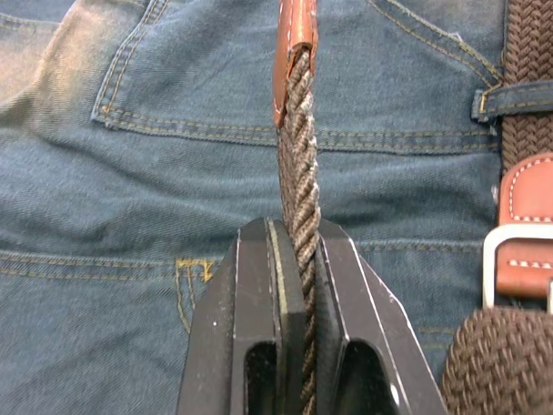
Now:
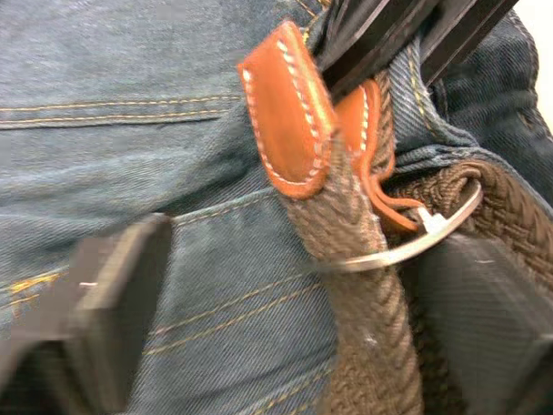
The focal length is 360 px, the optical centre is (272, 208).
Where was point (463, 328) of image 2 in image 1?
out of view
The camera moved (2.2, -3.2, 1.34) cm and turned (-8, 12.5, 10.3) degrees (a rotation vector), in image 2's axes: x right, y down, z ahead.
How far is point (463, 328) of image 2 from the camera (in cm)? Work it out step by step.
In image 1: out of view, so can't triangulate
Depth by eye ≈ 7.1 cm
